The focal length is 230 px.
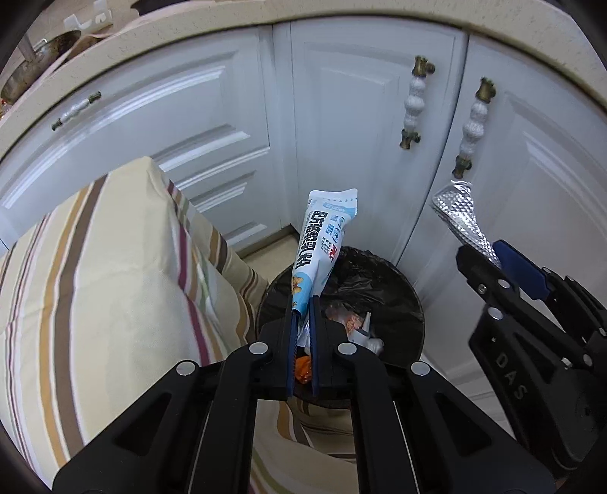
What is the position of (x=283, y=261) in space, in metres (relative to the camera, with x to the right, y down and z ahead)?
(-0.075, 0.055, 0.829)

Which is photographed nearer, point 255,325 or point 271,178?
point 255,325

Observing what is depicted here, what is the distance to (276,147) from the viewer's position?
0.568 metres

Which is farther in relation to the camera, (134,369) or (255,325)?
(255,325)

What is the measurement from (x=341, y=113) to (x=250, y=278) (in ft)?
1.272

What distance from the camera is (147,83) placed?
28.0cm

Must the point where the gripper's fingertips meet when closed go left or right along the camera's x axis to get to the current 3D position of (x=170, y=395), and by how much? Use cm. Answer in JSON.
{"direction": "left", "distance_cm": 4.0}

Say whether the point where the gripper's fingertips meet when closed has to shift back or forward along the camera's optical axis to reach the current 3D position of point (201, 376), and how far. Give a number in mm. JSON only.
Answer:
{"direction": "back", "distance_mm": 66}

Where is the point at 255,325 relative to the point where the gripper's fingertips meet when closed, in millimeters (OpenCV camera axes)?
(-75, 85, 204)

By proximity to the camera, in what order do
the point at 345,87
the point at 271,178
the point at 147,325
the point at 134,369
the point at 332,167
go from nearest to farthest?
the point at 134,369
the point at 147,325
the point at 345,87
the point at 332,167
the point at 271,178

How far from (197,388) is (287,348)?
36mm

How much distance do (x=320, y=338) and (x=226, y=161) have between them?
0.528m

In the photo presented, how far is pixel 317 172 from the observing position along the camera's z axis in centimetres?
50.3

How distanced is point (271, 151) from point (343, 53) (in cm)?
34.6

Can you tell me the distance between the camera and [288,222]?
804 mm

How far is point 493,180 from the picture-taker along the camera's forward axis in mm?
187

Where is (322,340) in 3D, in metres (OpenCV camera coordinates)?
(0.007, 0.037, 0.086)

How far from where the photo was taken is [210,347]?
157 millimetres

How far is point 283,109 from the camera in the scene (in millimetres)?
476

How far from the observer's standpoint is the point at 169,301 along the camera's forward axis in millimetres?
138

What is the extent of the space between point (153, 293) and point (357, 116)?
1.141 ft

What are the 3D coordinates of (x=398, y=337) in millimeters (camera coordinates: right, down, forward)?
(161, 157, 359)

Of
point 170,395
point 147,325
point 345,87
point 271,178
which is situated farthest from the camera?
point 271,178

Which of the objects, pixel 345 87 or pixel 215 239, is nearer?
pixel 345 87

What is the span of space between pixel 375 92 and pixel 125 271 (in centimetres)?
34.6

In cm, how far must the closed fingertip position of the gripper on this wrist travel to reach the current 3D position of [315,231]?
4.7

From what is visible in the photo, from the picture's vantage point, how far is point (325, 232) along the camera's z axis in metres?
0.148
